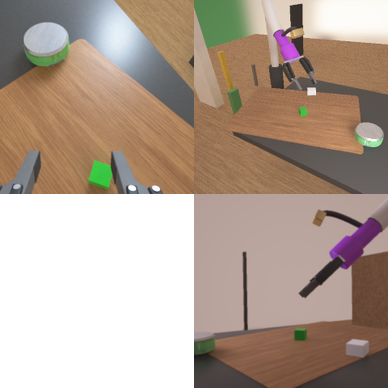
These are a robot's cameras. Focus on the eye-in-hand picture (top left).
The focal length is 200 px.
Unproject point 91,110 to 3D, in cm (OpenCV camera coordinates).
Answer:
(-0.9, 2.2, 32.4)

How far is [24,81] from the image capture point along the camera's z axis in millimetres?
346

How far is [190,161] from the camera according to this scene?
0.29m

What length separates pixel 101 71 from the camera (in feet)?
1.20

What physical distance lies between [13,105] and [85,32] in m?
0.21

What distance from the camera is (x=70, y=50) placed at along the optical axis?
388 mm

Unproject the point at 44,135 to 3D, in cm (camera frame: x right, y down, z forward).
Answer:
(-8.2, 6.0, 29.8)

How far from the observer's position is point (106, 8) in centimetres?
45.6

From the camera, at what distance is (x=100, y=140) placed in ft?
0.98

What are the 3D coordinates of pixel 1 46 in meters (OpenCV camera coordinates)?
(-0.194, -0.103, 0.389)

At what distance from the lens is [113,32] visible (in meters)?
0.42

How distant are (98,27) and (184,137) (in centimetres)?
26.6

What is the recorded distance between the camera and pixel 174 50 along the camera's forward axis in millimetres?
1529

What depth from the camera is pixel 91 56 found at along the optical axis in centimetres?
38.2
